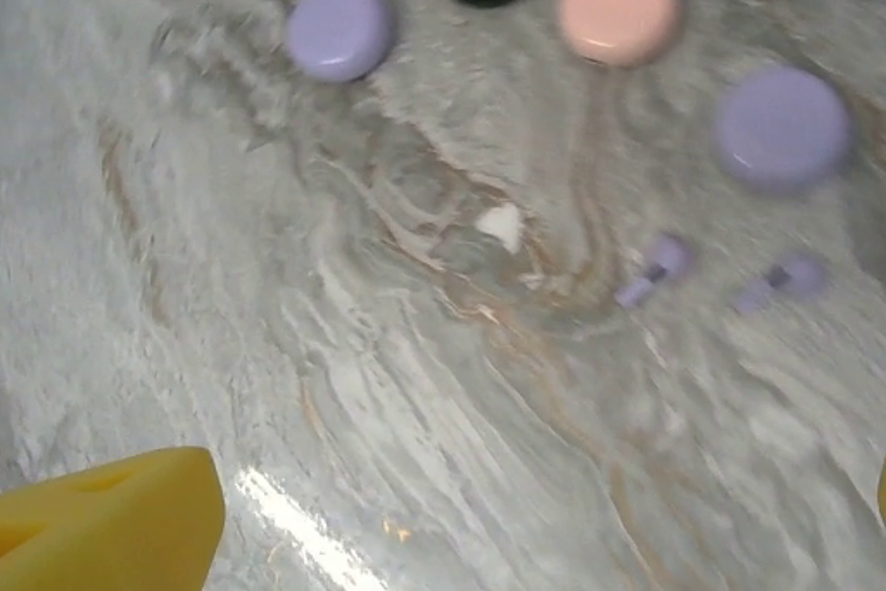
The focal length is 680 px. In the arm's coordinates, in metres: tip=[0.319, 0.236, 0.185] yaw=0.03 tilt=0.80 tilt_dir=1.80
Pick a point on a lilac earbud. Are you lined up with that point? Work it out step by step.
Lilac earbud: pixel (669, 260)
Spot straight below the gripper: (642, 450)
Gap right in the picture ≈ 0.015 m
Gap up in the picture ≈ 0.070 m
Picture right, in the arm's axes = (cos(yaw), sin(yaw)) = (cos(0.03), sin(0.03)) = (1.000, 0.030)
Picture up, in the arm's axes = (-sin(yaw), cos(yaw)) = (-0.030, 1.000)
Move = gap right * picture right + gap up * picture up = 0.015 * (1.000, 0.030) + 0.070 * (-0.030, 1.000) = (0.013, 0.070) m
Goal = tip + move = (0.319, 0.236) + (0.013, 0.070) = (0.332, 0.306) m
Length of the move = sqrt(0.013^2 + 0.070^2) = 0.071 m
Lined up (within 0.02 m)? 0.071 >= 0.02, so no
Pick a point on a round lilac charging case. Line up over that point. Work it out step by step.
Round lilac charging case: pixel (784, 121)
Spot straight below the gripper: (642, 450)
Gap right in the picture ≈ 0.060 m
Gap up in the picture ≈ 0.115 m
Picture right, in the arm's axes = (cos(yaw), sin(yaw)) = (cos(0.03), sin(0.03)) = (1.000, 0.030)
Picture up, in the arm's axes = (-sin(yaw), cos(yaw)) = (-0.030, 1.000)
Move = gap right * picture right + gap up * picture up = 0.060 * (1.000, 0.030) + 0.115 * (-0.030, 1.000) = (0.057, 0.117) m
Goal = tip + move = (0.319, 0.236) + (0.057, 0.117) = (0.376, 0.353) m
Length of the move = sqrt(0.057^2 + 0.117^2) = 0.130 m
Lined up before the move (within 0.02 m)? 0.130 >= 0.02, so no
